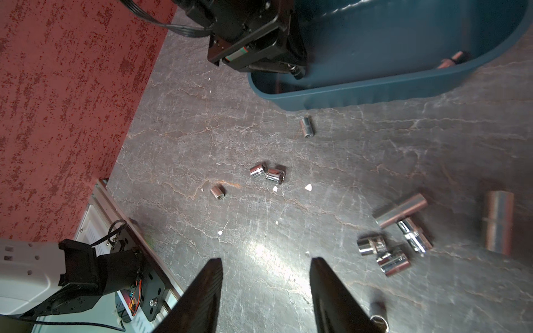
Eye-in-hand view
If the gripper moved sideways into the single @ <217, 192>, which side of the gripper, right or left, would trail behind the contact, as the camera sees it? right
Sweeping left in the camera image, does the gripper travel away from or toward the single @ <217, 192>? toward
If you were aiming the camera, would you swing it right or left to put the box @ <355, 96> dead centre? right
